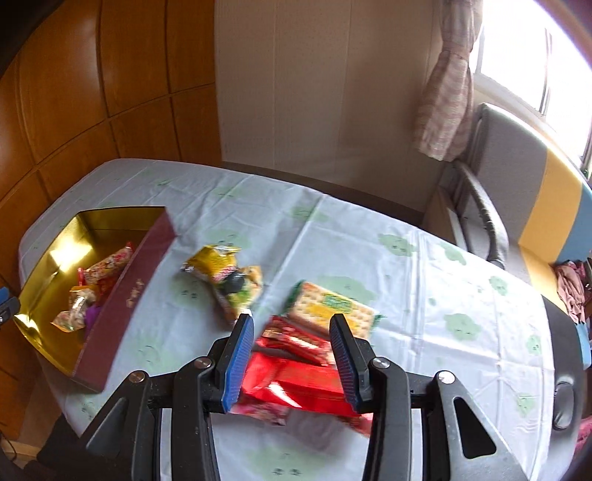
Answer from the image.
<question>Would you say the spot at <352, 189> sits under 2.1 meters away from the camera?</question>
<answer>Yes.</answer>
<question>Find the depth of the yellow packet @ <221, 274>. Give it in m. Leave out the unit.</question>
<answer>0.252</answer>
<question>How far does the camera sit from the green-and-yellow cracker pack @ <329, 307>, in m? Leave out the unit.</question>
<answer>0.239</answer>
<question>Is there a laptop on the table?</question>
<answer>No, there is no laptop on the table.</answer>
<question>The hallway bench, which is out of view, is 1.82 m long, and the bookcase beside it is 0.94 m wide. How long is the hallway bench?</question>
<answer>1.82 m long</answer>
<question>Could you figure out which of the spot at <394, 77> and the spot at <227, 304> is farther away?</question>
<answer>spot at <394, 77></answer>
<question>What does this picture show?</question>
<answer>A black gripper with blue fingertips reaches over a table with a pale patterned cloth, where several snack packets lie near an open box with a gold interior.</answer>
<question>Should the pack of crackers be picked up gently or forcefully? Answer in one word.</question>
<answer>Gently</answer>
